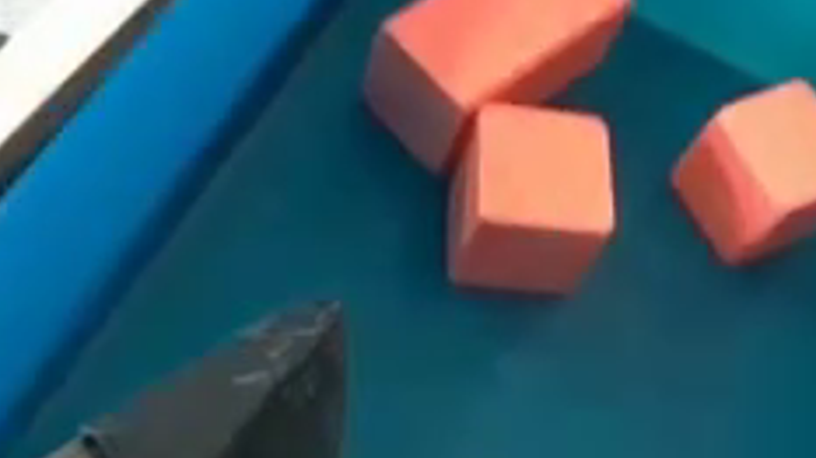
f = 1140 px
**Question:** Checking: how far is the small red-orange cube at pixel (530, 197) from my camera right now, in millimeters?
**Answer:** ~239 mm.

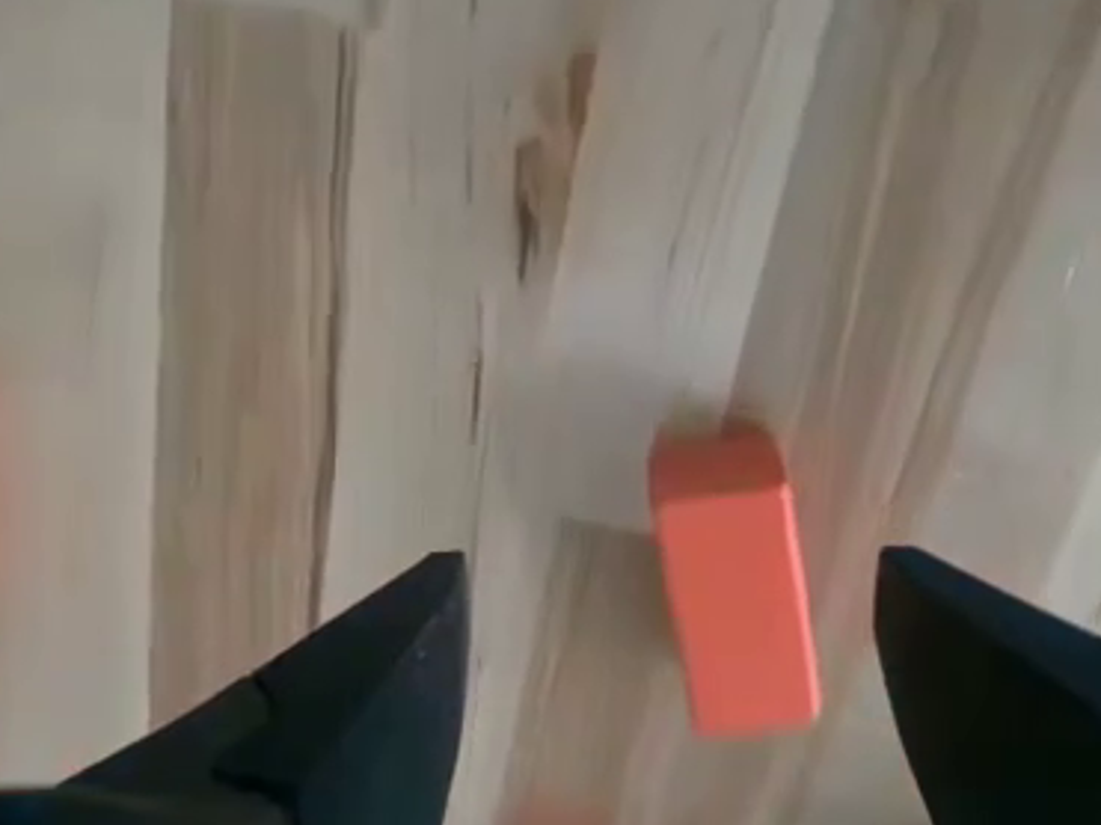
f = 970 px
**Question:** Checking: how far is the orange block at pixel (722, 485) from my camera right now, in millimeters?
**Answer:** ~204 mm.

